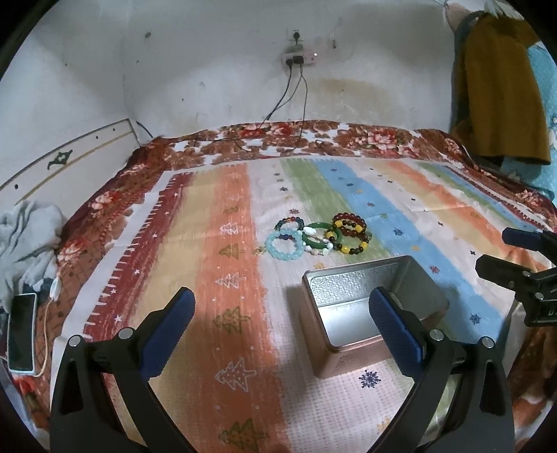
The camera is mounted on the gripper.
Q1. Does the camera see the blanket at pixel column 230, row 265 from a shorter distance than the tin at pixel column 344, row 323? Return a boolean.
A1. False

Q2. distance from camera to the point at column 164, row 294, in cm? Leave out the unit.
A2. 26.2

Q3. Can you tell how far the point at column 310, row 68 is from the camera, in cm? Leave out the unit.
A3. 89.8

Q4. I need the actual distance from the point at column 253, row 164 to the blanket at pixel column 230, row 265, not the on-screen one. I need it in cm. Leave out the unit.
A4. 48.1

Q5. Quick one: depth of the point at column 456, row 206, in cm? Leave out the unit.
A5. 48.3

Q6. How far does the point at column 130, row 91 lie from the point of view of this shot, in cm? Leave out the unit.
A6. 80.3

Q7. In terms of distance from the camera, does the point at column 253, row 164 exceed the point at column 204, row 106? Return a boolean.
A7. False

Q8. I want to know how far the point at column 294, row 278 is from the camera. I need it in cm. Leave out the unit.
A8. 29.7

